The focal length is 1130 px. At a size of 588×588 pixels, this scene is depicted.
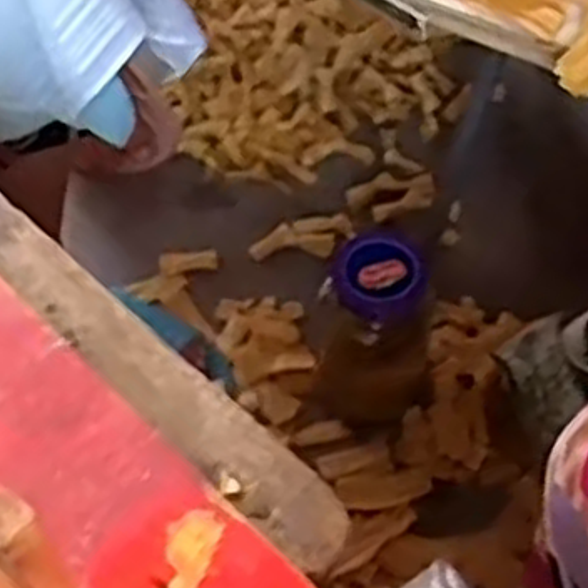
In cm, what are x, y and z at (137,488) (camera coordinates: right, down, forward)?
(-6.2, 7.7, 45.5)

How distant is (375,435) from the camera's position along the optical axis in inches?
37.10

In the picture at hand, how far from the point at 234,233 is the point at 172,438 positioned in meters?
0.602

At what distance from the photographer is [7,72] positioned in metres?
0.763

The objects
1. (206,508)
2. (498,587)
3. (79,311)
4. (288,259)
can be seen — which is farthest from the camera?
(288,259)

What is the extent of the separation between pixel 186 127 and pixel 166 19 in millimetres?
363

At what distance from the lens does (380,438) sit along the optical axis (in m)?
0.941

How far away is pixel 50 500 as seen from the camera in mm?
452

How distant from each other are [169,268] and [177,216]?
0.059m

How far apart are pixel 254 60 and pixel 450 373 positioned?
38.9 cm

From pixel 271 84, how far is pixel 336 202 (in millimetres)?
146

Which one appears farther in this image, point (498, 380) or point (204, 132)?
point (204, 132)

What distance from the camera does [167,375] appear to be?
1.644ft

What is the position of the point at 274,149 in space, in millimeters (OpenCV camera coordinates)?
(-18, -141, 1106)

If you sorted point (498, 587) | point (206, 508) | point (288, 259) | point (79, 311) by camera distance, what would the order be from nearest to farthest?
point (206, 508), point (79, 311), point (498, 587), point (288, 259)

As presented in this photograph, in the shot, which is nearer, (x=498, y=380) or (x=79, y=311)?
(x=79, y=311)

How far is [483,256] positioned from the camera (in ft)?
3.588

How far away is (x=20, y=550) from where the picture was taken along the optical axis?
0.378 metres

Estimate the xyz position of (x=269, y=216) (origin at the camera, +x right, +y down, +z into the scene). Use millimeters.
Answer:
(-23, -74, 1083)

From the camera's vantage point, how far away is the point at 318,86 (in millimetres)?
1144

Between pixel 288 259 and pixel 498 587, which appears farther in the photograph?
pixel 288 259

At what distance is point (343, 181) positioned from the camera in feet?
3.583

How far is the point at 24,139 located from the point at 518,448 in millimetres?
467
